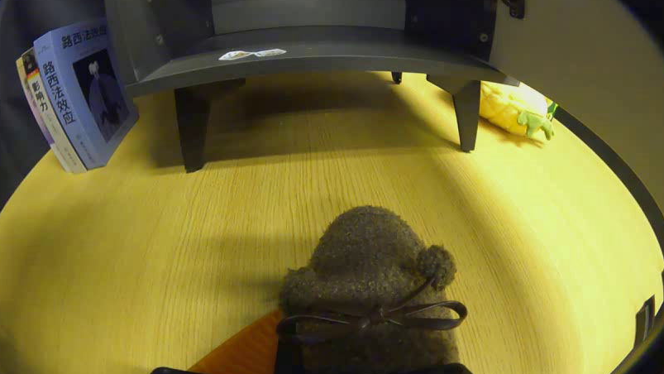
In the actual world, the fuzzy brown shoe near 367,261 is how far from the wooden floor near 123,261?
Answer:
around 19.6 centimetres
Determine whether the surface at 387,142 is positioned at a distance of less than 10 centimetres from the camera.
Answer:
nope
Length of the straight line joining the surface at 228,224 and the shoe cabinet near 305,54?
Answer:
around 17.2 centimetres
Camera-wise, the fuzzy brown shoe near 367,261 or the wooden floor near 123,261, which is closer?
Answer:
the fuzzy brown shoe
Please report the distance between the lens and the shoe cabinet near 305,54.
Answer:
around 19.1 centimetres
